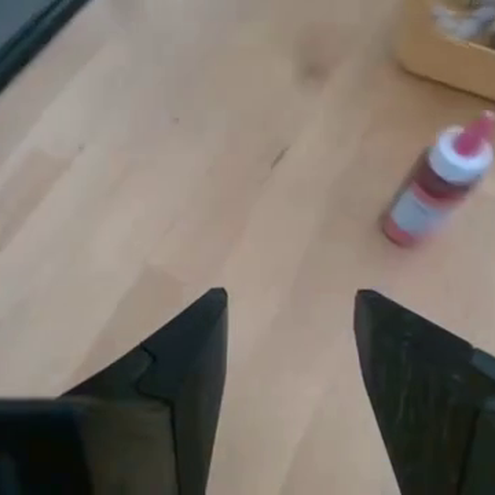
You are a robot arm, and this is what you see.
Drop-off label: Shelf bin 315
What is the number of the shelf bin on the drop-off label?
315
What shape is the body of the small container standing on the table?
Roughly cylindrical
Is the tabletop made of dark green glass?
No, it looks like light wood.
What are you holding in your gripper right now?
Nothing; the gripper's fingers are open and empty.
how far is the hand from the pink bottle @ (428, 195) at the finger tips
180 mm.
